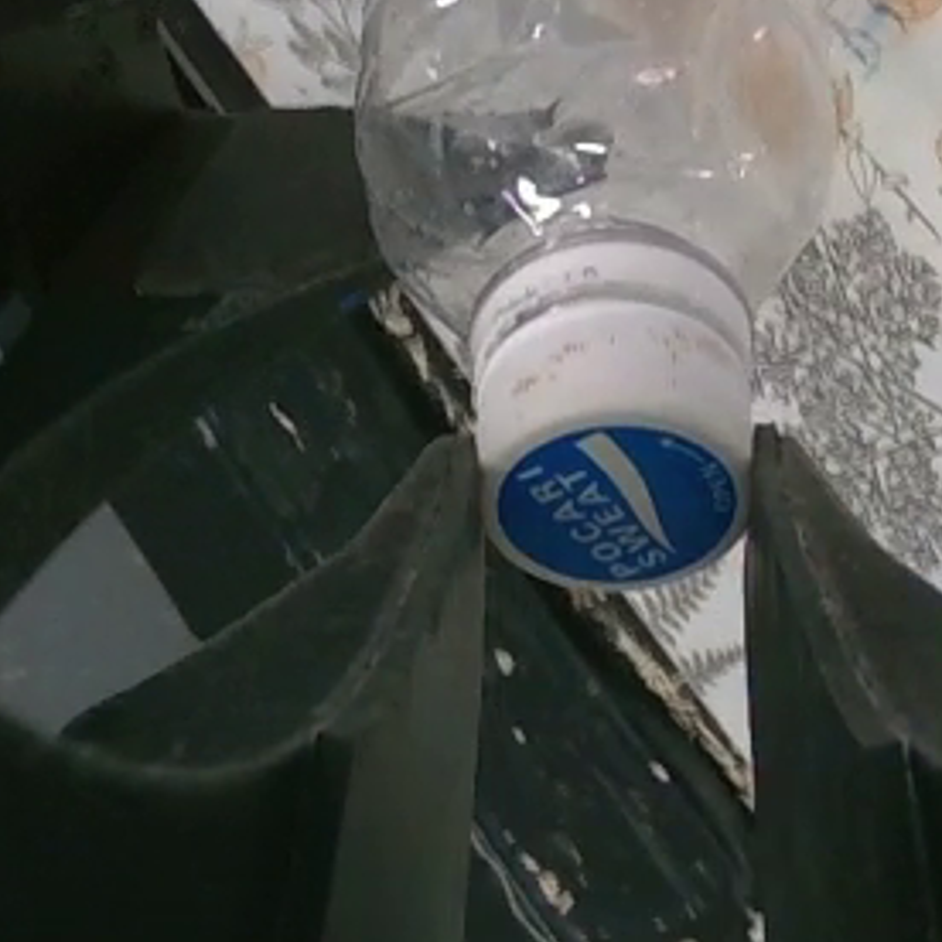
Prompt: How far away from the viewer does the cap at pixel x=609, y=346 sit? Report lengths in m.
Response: Roughly 0.131 meters.

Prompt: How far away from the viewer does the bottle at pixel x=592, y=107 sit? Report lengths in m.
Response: Roughly 0.160 meters.

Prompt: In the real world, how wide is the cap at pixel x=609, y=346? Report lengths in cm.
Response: Roughly 2.8 centimeters.

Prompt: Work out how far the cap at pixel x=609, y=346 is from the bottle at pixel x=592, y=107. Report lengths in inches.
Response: About 1.5 inches apart.

